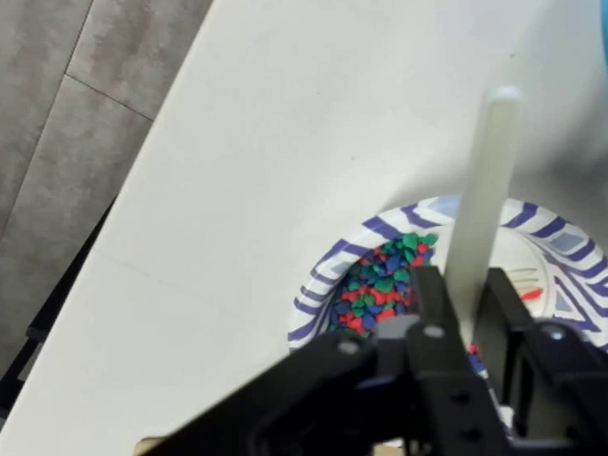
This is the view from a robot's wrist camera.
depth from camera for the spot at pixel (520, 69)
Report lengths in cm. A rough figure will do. 23
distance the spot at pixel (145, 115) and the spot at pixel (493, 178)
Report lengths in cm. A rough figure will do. 113
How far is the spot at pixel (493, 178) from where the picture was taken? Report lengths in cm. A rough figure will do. 14
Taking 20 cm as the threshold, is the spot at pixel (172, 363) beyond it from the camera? Yes.
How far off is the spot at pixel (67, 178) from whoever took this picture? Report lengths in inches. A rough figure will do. 50
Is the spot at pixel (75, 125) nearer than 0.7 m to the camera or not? No.
